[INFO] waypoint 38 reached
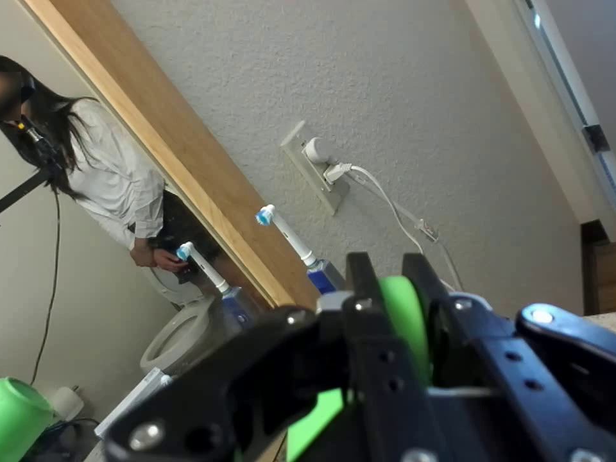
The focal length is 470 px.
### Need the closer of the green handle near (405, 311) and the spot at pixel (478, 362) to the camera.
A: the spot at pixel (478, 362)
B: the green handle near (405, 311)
A

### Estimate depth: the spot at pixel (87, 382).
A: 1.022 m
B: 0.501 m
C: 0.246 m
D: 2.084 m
D

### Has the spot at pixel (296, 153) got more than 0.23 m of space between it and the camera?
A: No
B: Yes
B

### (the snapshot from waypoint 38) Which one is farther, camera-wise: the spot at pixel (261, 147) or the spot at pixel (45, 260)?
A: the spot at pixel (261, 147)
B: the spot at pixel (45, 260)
B

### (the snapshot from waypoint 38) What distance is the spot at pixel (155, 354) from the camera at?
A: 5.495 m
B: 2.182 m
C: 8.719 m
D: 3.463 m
B

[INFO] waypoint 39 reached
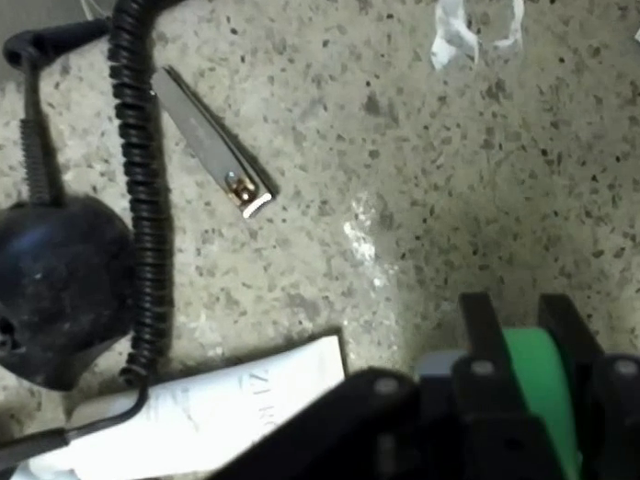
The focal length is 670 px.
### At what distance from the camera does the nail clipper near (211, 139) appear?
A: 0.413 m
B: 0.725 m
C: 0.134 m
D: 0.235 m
D

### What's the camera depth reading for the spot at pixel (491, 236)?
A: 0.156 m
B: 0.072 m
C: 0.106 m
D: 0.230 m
D

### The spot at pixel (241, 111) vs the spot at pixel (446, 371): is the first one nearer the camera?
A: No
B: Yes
A

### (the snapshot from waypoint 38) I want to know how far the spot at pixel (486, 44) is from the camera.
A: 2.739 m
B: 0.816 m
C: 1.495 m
C

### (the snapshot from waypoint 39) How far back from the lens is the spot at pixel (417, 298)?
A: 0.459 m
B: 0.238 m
B

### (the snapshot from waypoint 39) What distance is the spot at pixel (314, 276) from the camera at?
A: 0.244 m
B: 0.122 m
A

